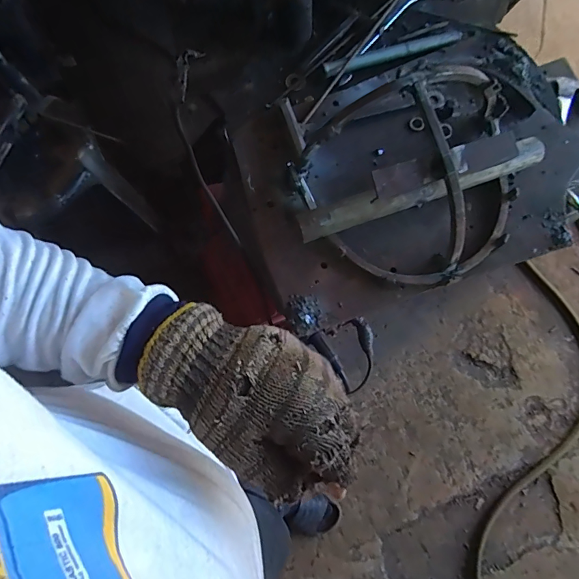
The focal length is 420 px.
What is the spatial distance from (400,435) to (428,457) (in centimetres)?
9.5

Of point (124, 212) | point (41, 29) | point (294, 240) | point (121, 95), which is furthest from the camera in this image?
point (41, 29)

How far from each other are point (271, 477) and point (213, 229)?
3.272 feet

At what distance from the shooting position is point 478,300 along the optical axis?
51.47 inches

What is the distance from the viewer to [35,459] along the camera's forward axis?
0.179 meters

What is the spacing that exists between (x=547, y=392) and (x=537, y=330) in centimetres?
18.6

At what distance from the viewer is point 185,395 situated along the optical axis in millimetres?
276

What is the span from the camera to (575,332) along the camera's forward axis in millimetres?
1294

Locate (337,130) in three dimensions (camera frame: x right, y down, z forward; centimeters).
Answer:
(4.9, -16.1, 42.2)

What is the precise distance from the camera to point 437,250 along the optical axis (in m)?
0.489

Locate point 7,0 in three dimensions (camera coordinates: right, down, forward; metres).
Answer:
(-1.020, -1.044, 1.513)

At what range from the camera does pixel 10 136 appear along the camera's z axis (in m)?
0.962

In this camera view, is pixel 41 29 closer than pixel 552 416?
No

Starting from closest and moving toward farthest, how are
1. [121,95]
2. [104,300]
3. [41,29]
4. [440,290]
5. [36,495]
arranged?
[36,495]
[104,300]
[121,95]
[440,290]
[41,29]

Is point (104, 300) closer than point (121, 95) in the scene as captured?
Yes

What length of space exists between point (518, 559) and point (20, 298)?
137.4 centimetres

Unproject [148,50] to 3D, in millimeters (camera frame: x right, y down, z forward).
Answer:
(-591, -1003, 1754)

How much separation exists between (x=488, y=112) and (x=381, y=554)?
3.750 ft

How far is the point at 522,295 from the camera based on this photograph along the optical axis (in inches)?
51.62

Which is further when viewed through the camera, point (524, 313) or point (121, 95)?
point (524, 313)

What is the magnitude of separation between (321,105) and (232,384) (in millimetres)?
400

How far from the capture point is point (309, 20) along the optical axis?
562mm

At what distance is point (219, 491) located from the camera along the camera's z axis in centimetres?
32.1
